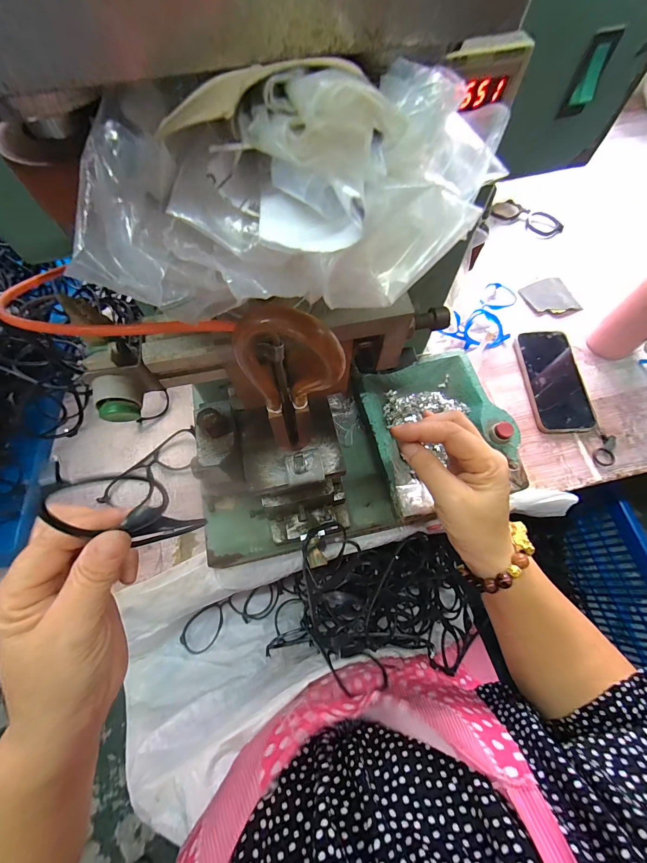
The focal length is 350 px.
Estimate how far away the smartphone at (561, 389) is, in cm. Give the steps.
Edges: (537, 332), (570, 433)
Actual size across the view ~ 15.3 cm
Apparent size = sqrt((570 - 537)**2 + (433 - 332)**2) = 106 px
Distance from the camera = focal length * actual size / apparent size = 350 * 15.3 / 106 = 50.5 cm
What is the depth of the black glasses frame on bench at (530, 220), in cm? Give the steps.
Edges: (493, 204), (562, 232)
Actual size across the view ~ 13.7 cm
Apparent size = sqrt((562 - 493)**2 + (232 - 204)**2) = 74 px
Distance from the camera = focal length * actual size / apparent size = 350 * 13.7 / 74 = 64.8 cm
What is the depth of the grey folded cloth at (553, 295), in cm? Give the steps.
Edges: (518, 291), (582, 308)
Actual size across the view ~ 10.7 cm
Apparent size = sqrt((582 - 518)**2 + (308 - 291)**2) = 66 px
Distance from the camera = focal length * actual size / apparent size = 350 * 10.7 / 66 = 56.7 cm
